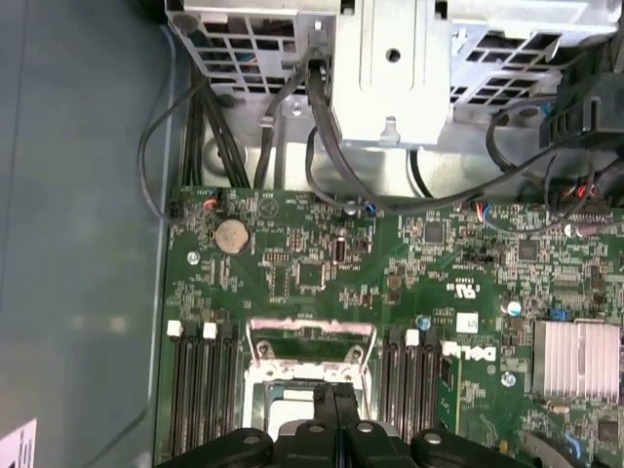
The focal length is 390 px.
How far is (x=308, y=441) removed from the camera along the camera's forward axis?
97 mm

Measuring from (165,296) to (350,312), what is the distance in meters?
0.113

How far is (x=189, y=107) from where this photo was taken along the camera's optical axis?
0.834 ft

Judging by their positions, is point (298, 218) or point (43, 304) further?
point (298, 218)

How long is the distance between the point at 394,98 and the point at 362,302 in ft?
0.404

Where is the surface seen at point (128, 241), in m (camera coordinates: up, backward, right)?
(-0.002, -0.193, -0.091)

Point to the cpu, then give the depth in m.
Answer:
(284, 408), 0.224 m

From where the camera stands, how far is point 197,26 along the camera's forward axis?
0.570ft

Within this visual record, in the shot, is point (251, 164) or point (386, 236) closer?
point (386, 236)

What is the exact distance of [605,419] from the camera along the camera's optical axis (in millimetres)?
230

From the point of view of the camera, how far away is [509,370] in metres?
0.232

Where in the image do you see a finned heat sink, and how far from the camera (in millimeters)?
[575, 356], 223 millimeters

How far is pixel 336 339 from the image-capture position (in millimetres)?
234

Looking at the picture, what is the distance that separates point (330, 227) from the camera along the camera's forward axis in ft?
0.778

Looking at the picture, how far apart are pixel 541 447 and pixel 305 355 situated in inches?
5.14

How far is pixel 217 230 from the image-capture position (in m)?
0.232

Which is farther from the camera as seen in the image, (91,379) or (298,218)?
(298,218)

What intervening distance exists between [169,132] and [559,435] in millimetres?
297

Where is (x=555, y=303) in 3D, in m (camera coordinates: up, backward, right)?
(-0.040, -0.234, 0.150)
